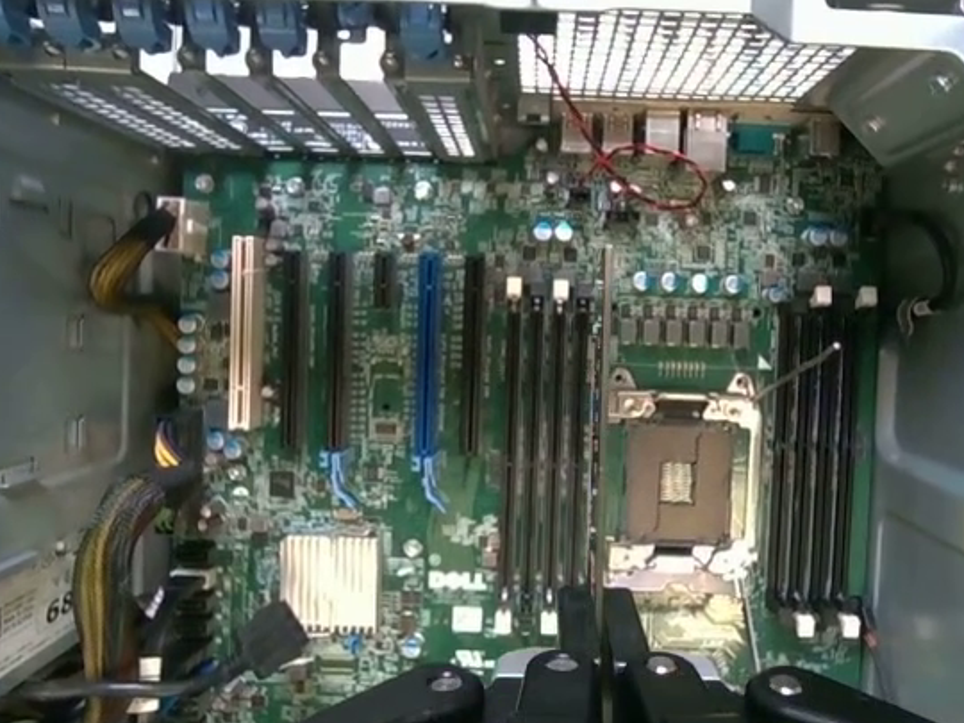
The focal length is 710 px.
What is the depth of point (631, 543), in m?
0.326
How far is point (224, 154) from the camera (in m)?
0.320
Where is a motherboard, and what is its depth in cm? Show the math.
Pixel: (488, 388)
Endpoints: (205, 457), (871, 413)
Span in the image = √((871 - 205)² + (457 - 413)²) = 667 px
Actual span ≈ 30.5 cm
Distance from the camera = focal length × actual span / span in the image = 710 × 30.5 / 667 = 32.5 cm
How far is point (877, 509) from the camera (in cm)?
32.2
